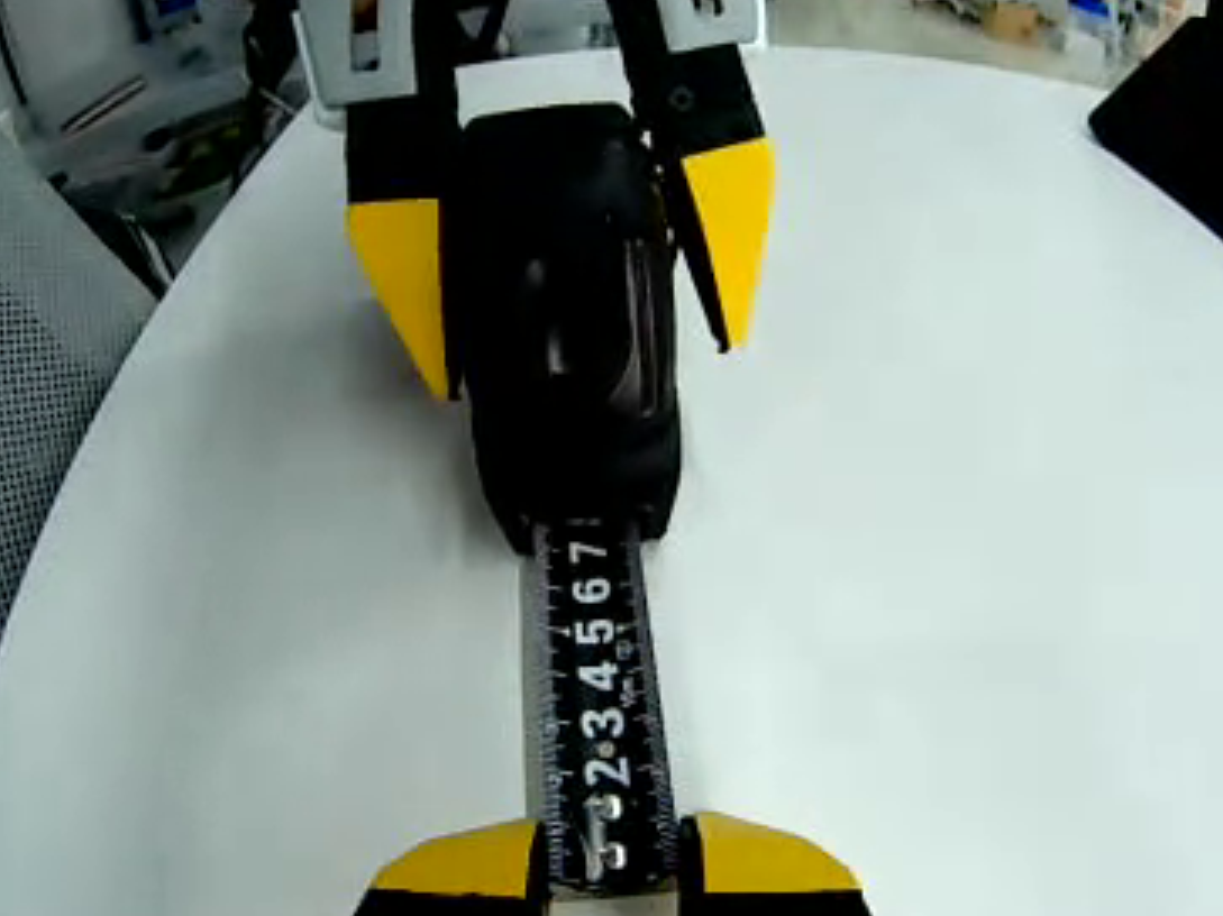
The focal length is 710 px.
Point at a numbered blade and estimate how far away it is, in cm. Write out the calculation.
Pixel: (601, 739)
Edges: (540, 714), (654, 703)
Apparent size = sqrt((654 - 540)^2 + (714 - 703)^2) = 115 px
Real size: about 2.2 cm
Depth = focal length * real size / apparent size = 710 * 2.2 / 115 = 13.6 cm
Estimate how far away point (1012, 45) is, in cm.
277.1
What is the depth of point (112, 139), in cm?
94.8
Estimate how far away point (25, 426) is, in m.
0.210
